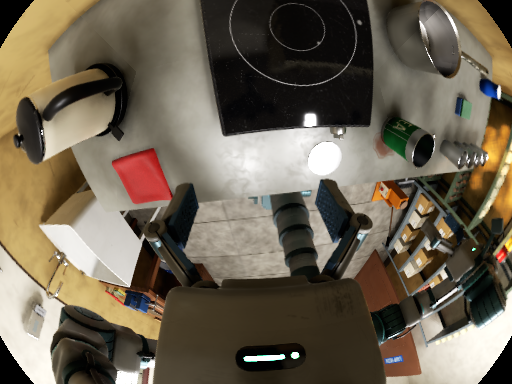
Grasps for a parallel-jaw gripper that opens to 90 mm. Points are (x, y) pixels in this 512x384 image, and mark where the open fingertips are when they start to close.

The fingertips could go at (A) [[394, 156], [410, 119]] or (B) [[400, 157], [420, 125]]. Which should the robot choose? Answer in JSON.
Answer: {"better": "B", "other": "slips"}

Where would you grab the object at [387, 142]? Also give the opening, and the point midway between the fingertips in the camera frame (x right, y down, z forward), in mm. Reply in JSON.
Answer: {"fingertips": [[401, 159], [417, 123]], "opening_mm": 90, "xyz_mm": [330, -107, 267]}

